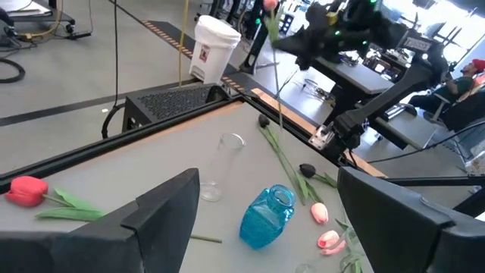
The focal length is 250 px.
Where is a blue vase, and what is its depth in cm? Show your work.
Pixel: (270, 211)
Edges: (252, 203), (282, 228)
Apparent size = √((282 - 252)² + (228 - 203)²) = 39 px
True size ≈ 6.2 cm
Distance from the camera = focal length × true size / apparent size = 250 × 6.2 / 39 = 39.7 cm
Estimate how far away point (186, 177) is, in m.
0.093
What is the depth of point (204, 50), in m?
2.501
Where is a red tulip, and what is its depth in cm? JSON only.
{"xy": [29, 189], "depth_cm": 35.1}
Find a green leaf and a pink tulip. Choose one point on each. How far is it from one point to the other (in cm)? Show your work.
Green leaf: pixel (79, 204), depth ≈ 37.9 cm
Pink tulip: pixel (319, 211), depth ≈ 56.4 cm
Offset across the image ≈ 43.4 cm
Depth offset = 56.4 - 37.9 = 18.5 cm
Straight-line distance = √(offset across the image² + depth offset²) = √(43.4² + 18.5²) = 47.2 cm
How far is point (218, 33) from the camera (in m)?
2.354
